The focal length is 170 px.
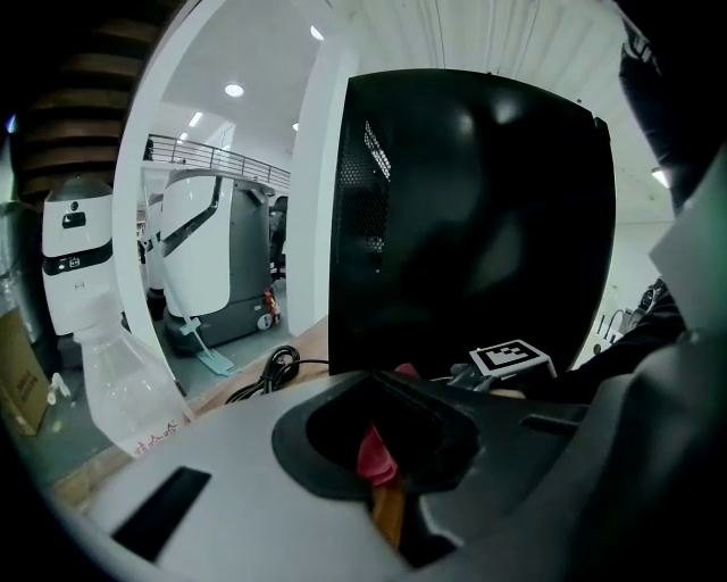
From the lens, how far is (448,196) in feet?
0.585

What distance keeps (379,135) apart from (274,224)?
216.3cm

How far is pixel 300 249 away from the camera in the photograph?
1.023 m

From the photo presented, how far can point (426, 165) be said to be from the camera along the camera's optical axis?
173 millimetres

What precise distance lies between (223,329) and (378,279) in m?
1.190

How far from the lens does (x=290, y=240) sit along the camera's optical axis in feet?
3.429

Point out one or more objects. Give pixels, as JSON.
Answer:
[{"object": "mini fridge", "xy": [478, 216]}, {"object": "black cable", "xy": [273, 367]}]

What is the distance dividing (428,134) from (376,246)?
6.12 inches

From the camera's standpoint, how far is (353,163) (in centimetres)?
18.9

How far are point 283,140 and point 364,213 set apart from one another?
27.761 feet

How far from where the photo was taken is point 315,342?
430mm

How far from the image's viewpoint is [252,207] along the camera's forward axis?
0.943m

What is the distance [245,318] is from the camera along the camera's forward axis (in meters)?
1.036

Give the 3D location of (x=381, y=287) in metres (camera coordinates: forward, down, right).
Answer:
(0.223, 0.000, 0.018)

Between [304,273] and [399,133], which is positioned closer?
[399,133]

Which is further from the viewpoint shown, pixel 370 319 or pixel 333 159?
pixel 333 159

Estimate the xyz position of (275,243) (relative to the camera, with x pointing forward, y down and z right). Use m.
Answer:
(1.975, -0.545, -1.160)

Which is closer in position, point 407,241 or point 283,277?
point 407,241
